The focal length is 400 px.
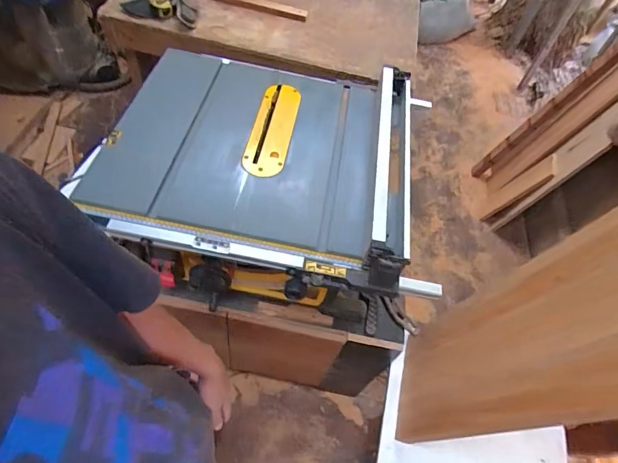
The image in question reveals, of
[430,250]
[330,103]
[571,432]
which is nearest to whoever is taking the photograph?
[330,103]

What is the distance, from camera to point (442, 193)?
2.452 meters

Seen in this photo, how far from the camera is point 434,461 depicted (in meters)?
1.048

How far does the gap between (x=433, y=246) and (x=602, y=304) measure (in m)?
1.511

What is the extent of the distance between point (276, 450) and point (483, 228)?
153.7 cm

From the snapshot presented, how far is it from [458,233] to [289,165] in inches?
59.74

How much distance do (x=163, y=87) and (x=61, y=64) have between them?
170.9 centimetres

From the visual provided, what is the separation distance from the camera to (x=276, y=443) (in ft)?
4.864

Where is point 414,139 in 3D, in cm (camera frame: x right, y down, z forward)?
(70.8, -61.3, 266.8)

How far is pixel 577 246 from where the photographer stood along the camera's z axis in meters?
0.678

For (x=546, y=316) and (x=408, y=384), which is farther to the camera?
(x=408, y=384)

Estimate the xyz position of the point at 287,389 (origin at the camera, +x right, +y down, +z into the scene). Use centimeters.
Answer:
(-8.5, 61.9, 156.3)

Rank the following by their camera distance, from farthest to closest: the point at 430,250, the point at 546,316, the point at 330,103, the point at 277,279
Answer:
the point at 430,250, the point at 330,103, the point at 277,279, the point at 546,316

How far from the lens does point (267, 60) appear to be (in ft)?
4.038

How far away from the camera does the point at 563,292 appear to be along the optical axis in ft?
2.193

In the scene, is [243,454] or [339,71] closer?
[339,71]

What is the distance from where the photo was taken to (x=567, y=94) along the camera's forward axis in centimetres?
195.8

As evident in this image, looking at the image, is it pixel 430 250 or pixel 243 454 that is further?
pixel 430 250

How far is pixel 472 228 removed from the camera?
7.271ft

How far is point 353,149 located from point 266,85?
0.322 meters

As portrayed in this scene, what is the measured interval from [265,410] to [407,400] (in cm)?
68.9

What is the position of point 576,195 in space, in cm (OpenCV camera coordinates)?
(128.3, -17.5, 191.9)

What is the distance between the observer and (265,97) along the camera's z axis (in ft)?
3.561
